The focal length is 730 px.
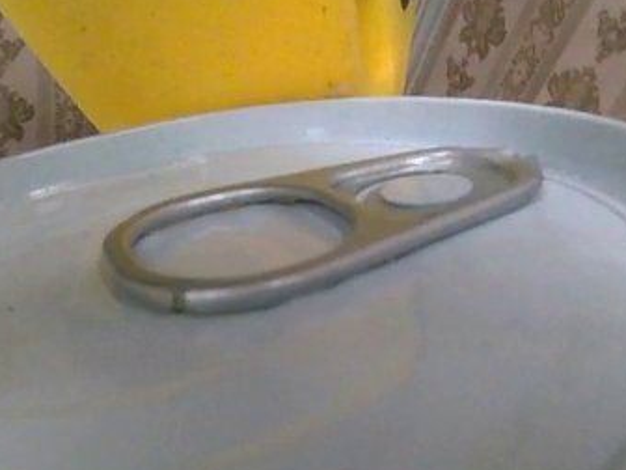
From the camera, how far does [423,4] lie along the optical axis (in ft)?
2.803

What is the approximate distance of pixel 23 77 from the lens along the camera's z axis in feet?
2.270

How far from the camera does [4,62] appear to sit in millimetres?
672

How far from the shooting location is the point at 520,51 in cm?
77.7

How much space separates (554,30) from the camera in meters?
0.740
